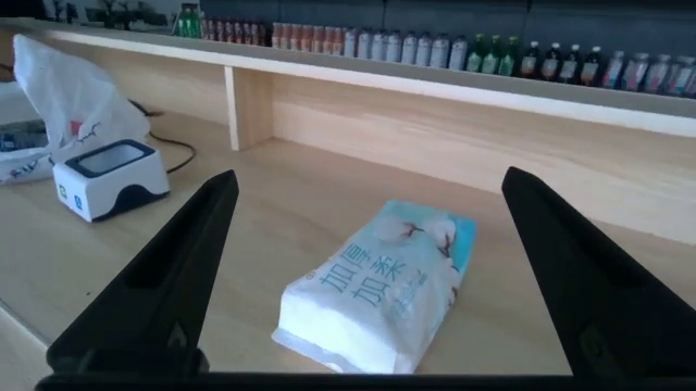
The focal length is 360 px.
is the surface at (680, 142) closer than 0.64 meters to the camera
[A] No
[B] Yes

B

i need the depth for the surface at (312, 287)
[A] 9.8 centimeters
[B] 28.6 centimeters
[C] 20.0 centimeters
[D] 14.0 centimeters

B

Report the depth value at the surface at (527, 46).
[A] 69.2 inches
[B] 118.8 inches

A

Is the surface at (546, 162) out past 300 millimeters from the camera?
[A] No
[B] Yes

B

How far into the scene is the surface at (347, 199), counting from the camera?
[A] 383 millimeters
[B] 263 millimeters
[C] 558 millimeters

C

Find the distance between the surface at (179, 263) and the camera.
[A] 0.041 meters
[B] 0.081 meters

B

